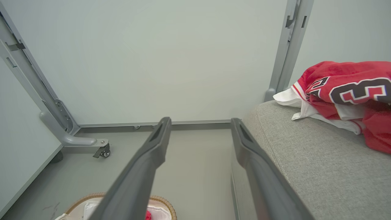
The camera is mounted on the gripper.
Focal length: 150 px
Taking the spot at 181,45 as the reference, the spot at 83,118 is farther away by 20.7 centimeters.
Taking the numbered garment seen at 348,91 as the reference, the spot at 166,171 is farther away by 40.5 centimeters.
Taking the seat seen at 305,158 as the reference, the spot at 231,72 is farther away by 37.3 centimeters.
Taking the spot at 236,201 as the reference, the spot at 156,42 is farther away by 16.7 centimeters.
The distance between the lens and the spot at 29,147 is 52.7 centimeters.
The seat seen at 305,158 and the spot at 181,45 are 49.5 centimeters apart.
